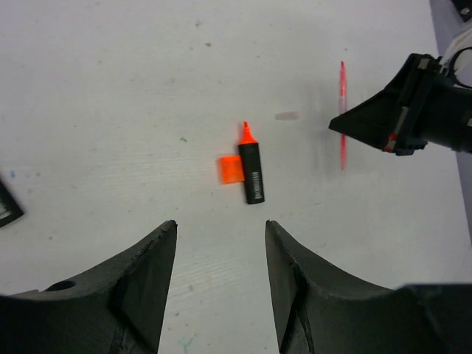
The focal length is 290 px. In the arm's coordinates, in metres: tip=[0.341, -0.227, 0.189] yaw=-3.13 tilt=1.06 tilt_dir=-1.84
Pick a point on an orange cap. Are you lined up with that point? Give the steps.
Orange cap: pixel (231, 173)
Where the gripper would land if lowered vertically: (156, 224)
Error right in the image ≈ 0.081 m
Error up in the image ≈ 0.059 m
Image right, in the arm's axes = (cos(yaw), sin(yaw)) = (cos(-3.13), sin(-3.13)) = (-1.000, -0.012)
Image up, in the arm's axes = (-sin(yaw), cos(yaw)) = (0.012, -1.000)
Move = error right · image right + error up · image up = 0.081 · (-1.000, -0.012) + 0.059 · (0.012, -1.000) = (-0.080, -0.060) m
Goal = tip + move = (0.341, -0.227) + (-0.080, -0.060) = (0.261, -0.287) m
Length of the move = √((-0.080)² + (-0.060)²) = 0.100 m
Lined up (within 0.02 m)? 0.100 ≥ 0.02, so no
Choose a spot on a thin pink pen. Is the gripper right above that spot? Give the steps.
Thin pink pen: pixel (343, 80)
Where the gripper would land if lowered vertically: (156, 224)
Error right in the image ≈ 0.277 m
Error up in the image ≈ 0.225 m
Image right, in the arm's axes = (cos(yaw), sin(yaw)) = (cos(-3.13), sin(-3.13)) = (-1.000, -0.012)
Image up, in the arm's axes = (-sin(yaw), cos(yaw)) = (0.012, -1.000)
Move = error right · image right + error up · image up = 0.277 · (-1.000, -0.012) + 0.225 · (0.012, -1.000) = (-0.274, -0.228) m
Goal = tip + move = (0.341, -0.227) + (-0.274, -0.228) = (0.067, -0.455) m
Length of the move = √((-0.274)² + (-0.228)²) = 0.356 m
Lined up (within 0.02 m)? 0.356 ≥ 0.02, so no
